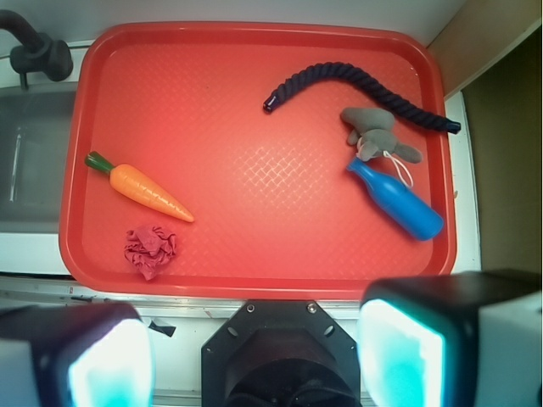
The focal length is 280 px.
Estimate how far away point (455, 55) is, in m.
0.280
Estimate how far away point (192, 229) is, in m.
0.297
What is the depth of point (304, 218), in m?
0.301
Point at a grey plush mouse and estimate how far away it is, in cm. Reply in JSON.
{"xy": [373, 133], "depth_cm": 27.3}
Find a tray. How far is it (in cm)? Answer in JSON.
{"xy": [86, 247], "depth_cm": 29.1}
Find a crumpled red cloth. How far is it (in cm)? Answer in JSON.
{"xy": [150, 248], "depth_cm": 26.9}
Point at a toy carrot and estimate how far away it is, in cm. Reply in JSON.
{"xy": [140, 187], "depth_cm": 28.2}
